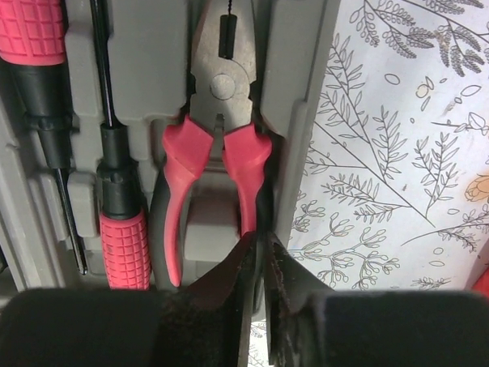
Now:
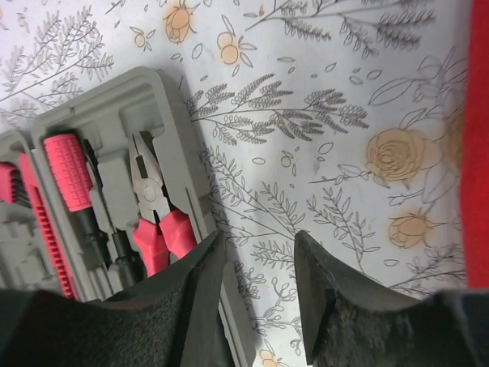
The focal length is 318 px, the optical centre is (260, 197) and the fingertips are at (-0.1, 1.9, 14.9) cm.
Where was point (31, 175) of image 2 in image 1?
out of view
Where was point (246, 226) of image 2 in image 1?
[332, 153]
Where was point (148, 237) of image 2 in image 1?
[194, 152]
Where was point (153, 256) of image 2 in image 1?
[192, 180]
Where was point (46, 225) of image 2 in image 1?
out of view
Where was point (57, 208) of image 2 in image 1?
out of view
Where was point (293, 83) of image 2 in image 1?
out of view
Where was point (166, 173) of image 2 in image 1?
[277, 67]
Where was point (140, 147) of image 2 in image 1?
[239, 1]
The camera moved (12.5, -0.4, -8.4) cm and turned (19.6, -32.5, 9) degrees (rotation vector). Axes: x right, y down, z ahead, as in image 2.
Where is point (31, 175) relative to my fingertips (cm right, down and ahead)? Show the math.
Same point in image 1: out of view, so can't triangulate
Estimated depth ≈ 24.0 cm
Right of the camera ≈ -17.5 cm
Down from the camera ≈ -1.7 cm
From the fingertips = (right, down, depth) - fingertips = (-17.5, -1.7, 24.0) - (-0.1, 1.9, 14.9) = (-17.4, -3.6, 9.1) cm
Between the fingers? no
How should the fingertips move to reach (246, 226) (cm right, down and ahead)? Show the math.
Same point in image 1: (332, 153)
Lens distortion: small
Corrected for the turn = (332, 153) rotated by (-19.6, 32.5, -9) degrees = (581, 237)
Shift in x = 581 - 246 = 335 px
Pixels from centre = 581 - 260 = 321 px
Depth = (focal length × move right - pixels from centre × move ahead) / shift = (318 × 12.5 - 321 × (-8.4)) / 335 = (3975 - (-2696.4)) / 335 = 6671.4 / 335 = 19.9 cm
Right of the camera = (x - centre x) × depth / focal length = (246 - 260) × 19.9 / 318 = -0.9 cm
Down from the camera = (y - centre y) × depth / focal length = (226 - 197) × 19.9 / 318 = 1.8 cm
From the fingertips = (right, down, depth) - fingertips = (-0.9, 1.8, 19.9) - (-0.1, 1.9, 14.9) = (-0.8, -0.1, 5.0) cm
Between the fingers? no
